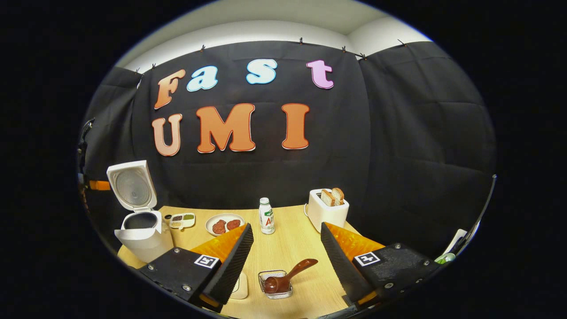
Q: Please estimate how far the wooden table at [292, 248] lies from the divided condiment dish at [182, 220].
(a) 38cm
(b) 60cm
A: (b)
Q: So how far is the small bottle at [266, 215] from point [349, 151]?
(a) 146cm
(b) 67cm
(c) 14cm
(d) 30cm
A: (b)
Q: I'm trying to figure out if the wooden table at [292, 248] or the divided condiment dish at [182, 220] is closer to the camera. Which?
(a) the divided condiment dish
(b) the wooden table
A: (b)
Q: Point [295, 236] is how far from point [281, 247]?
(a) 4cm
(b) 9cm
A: (b)
